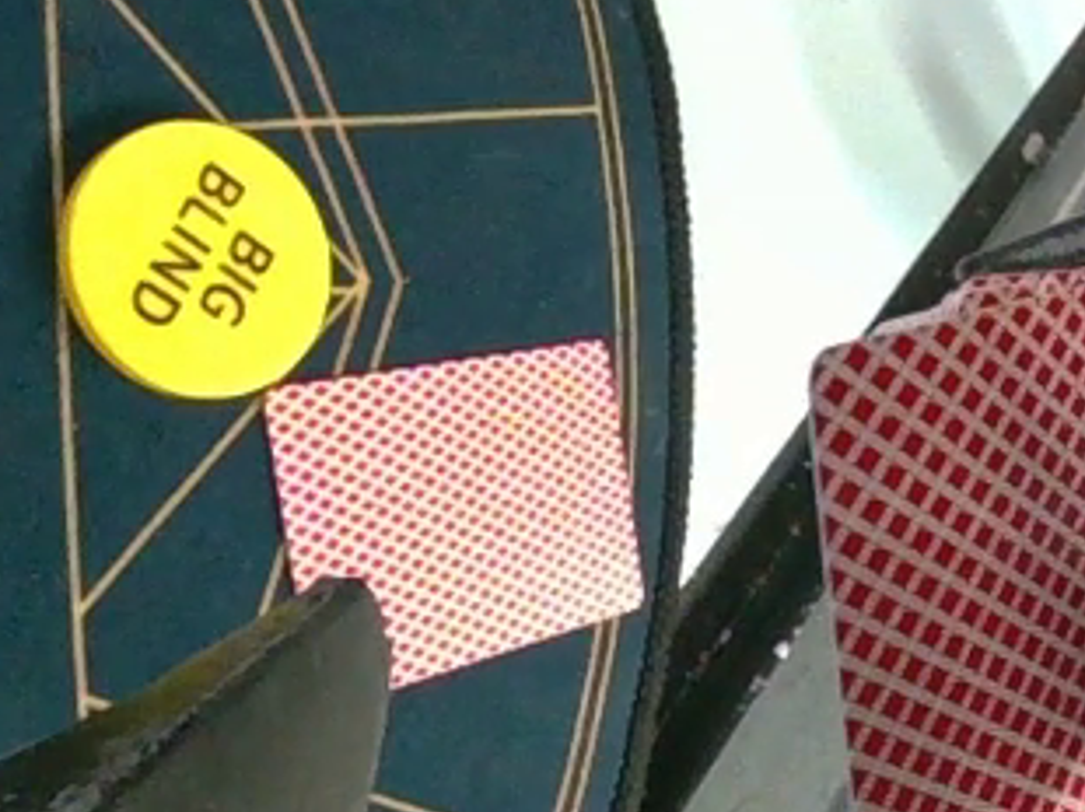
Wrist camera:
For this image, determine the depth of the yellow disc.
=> roughly 10.6 inches
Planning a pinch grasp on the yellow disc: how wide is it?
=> roughly 1.9 inches
